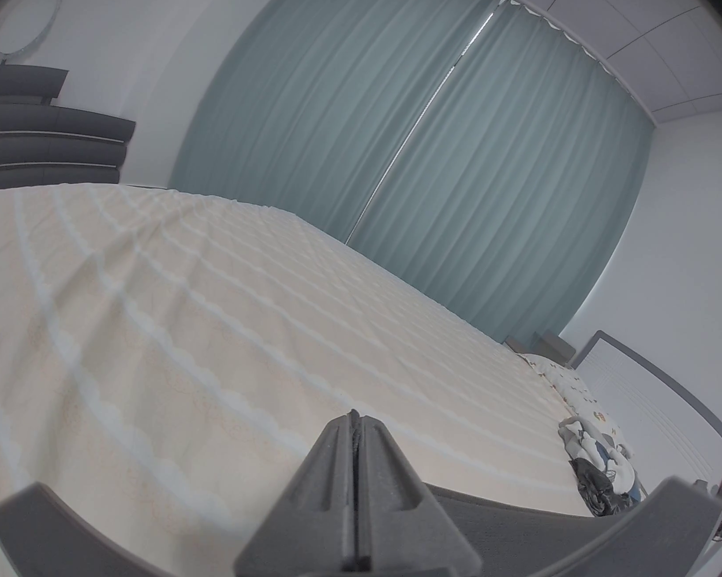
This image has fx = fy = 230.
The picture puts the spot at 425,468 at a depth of 18.9 cm.
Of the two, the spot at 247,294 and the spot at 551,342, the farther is the spot at 551,342.
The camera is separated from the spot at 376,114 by 120.5 cm.
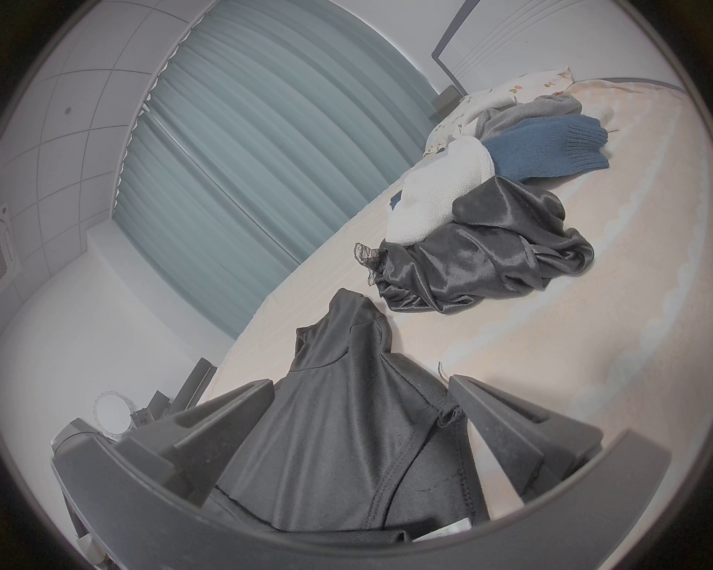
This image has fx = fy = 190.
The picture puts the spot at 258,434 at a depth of 22.2 cm.
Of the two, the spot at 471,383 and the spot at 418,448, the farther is the spot at 418,448.
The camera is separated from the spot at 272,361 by 40.8 cm.
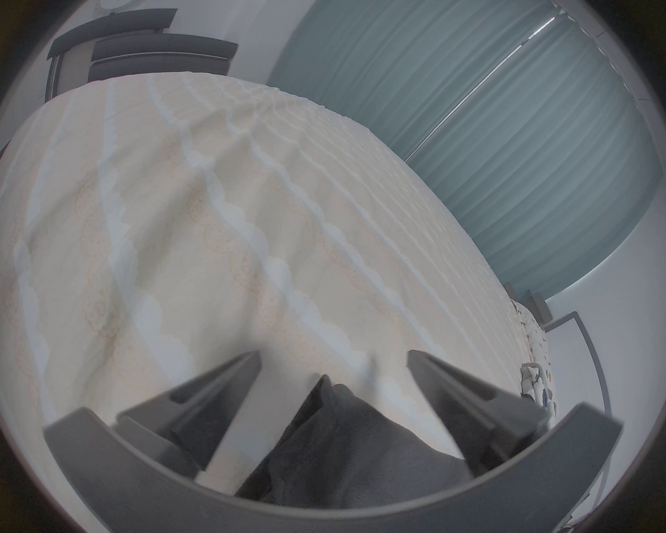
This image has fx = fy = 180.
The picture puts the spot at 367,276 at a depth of 16.8 cm.
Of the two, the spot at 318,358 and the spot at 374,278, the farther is the spot at 374,278.
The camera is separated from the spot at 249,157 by 16.1 cm.
